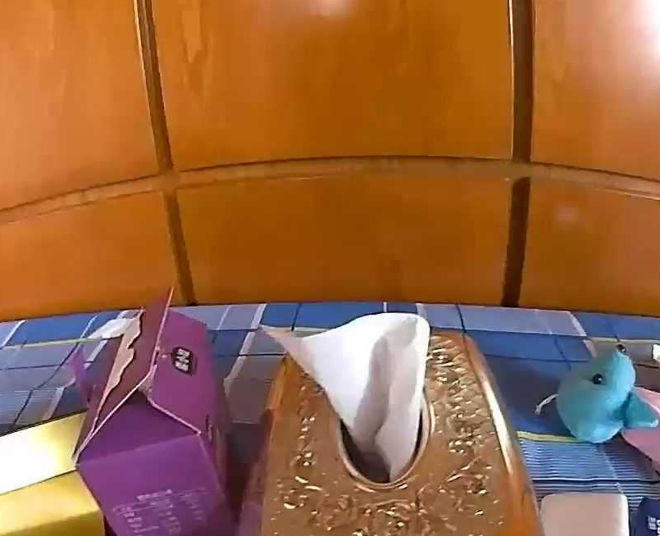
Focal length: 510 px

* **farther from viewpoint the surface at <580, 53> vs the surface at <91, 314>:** The surface at <91, 314>.
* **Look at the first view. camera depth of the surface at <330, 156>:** 528 mm.
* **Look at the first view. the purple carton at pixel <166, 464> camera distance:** 189 mm.
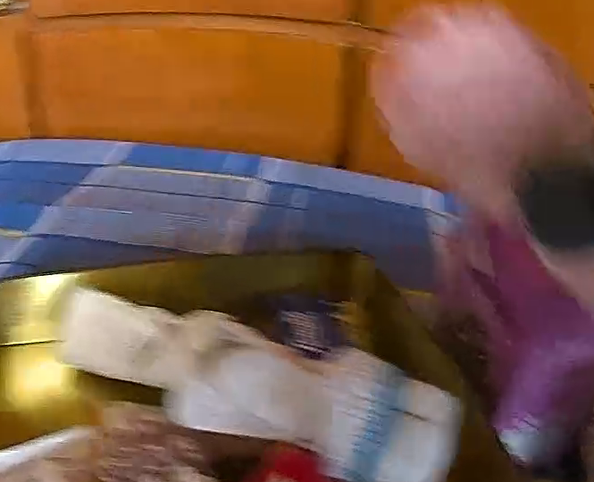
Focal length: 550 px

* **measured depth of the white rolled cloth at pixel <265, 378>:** 222 mm.
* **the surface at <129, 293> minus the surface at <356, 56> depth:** -239 mm.
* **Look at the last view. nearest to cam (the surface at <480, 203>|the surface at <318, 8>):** The surface at <480, 203>.
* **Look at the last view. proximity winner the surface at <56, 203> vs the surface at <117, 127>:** The surface at <56, 203>.
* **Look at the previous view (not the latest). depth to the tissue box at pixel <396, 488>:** 174 mm.
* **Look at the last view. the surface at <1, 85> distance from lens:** 631 mm.
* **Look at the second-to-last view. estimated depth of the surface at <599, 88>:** 471 mm.
